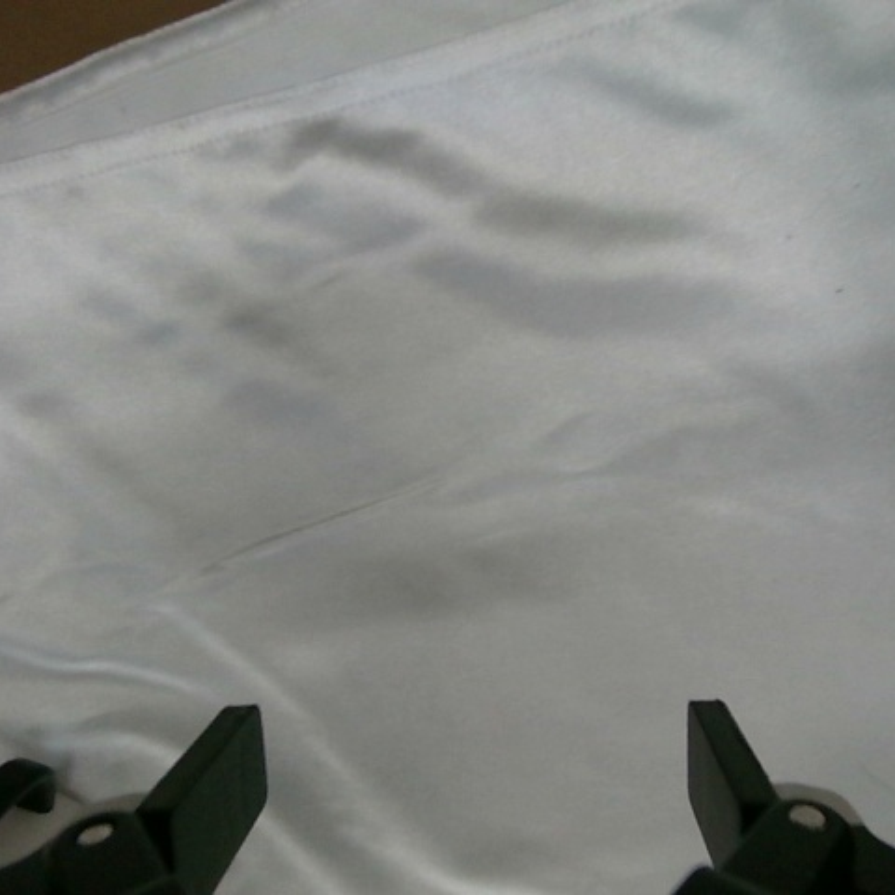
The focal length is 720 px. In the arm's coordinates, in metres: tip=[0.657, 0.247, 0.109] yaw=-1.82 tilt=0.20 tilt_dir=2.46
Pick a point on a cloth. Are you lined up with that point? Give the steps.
Cloth: at (539, 467)
Where the gripper would land: (517, 526)
Gap right in the picture ≈ 0.009 m
Gap up in the picture ≈ 0.023 m
Picture right, in the arm's axes = (cos(yaw), sin(yaw)) = (cos(-1.82), sin(-1.82)) = (-0.247, -0.969)
Picture up, in the arm's axes = (-sin(yaw), cos(yaw)) = (0.969, -0.247)
Move = gap right × picture right + gap up × picture up = 0.009 × (-0.247, -0.969) + 0.023 × (0.969, -0.247) = (0.020, -0.014) m
Target = tip + move = (0.657, 0.247) + (0.020, -0.014) = (0.677, 0.233) m
Length of the move = √(0.020² + (-0.014)²) = 0.024 m
Lined up (within 0.02 m)? 0.024 ≥ 0.02, so no
